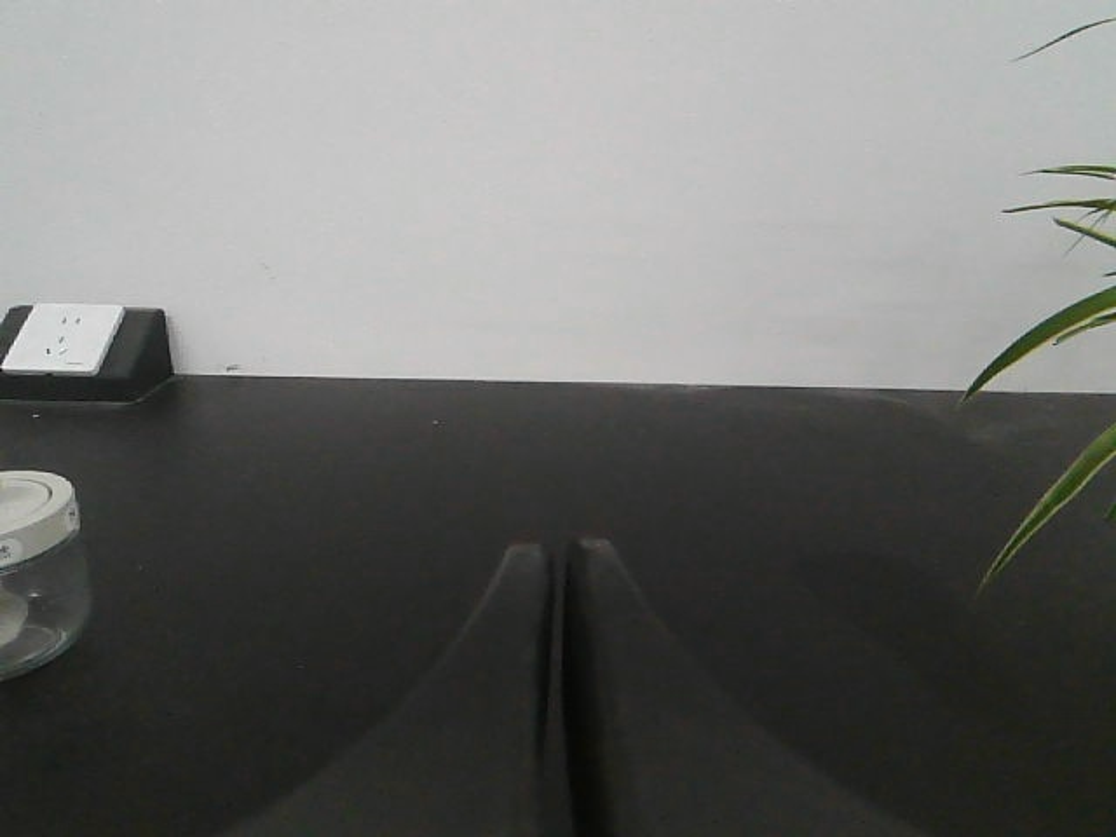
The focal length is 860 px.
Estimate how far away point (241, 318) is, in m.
0.850
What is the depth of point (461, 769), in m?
0.067
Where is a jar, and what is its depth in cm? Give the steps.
Pixel: (32, 565)
Edge pixels: (46, 473), (46, 663)
Apparent size = 663 − 473 = 190 px
Physical size ≈ 9.2 cm
Distance = focal length × physical size ÷ apparent size = 860 × 9.2 ÷ 190 = 41.6 cm
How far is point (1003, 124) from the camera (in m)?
0.799
